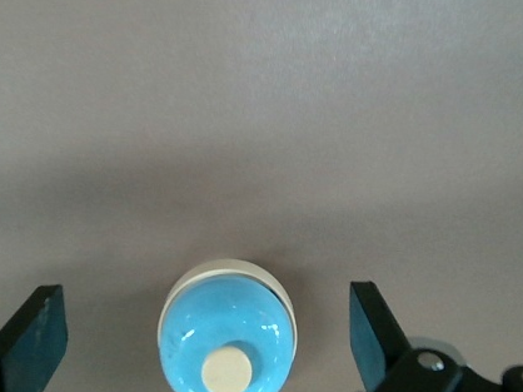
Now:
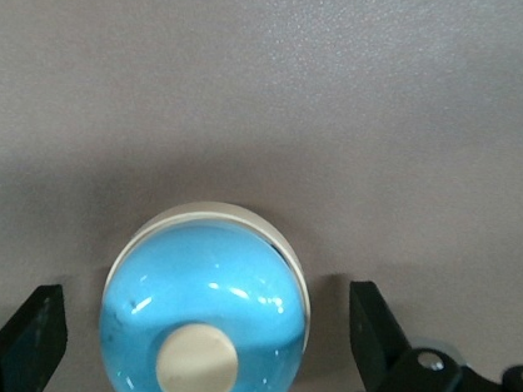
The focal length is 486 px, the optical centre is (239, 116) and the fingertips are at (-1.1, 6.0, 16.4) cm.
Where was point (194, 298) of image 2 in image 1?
[222, 330]
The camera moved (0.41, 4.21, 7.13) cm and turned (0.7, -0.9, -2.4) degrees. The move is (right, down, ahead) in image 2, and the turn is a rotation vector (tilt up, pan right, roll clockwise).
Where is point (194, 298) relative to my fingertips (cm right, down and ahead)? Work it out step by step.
Same point in image 1: (222, 330)
Lens distortion: small, but the shift is too small to rely on once the turn is undone
Estimated depth ≈ 12.1 cm
Right of the camera = (x − centre x) × depth ÷ focal length = (194 − 239) × 12.1 ÷ 486 = -1.1 cm
Down from the camera = (y − centre y) × depth ÷ focal length = (298 − 116) × 12.1 ÷ 486 = 4.5 cm
Offset = (right, down, depth) − fingertips = (-1.1, 4.5, 12.1) − (-1.1, 6.0, 16.4) = (0.0, -1.5, -4.3) cm
If I closed now, would that point be between the fingertips? no
